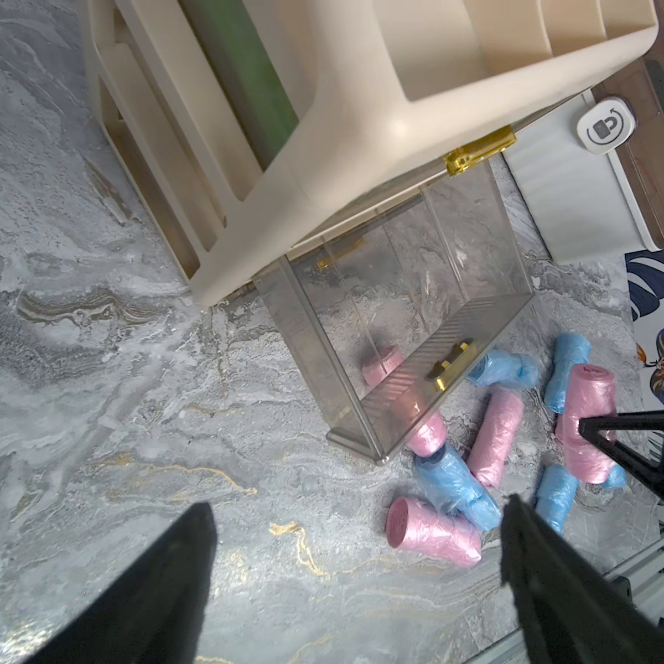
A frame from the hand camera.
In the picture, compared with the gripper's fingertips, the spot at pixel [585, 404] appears higher.
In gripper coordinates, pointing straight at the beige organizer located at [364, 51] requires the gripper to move up.
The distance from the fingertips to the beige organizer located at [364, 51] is 10 cm.
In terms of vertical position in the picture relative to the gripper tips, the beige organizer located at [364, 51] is further up.
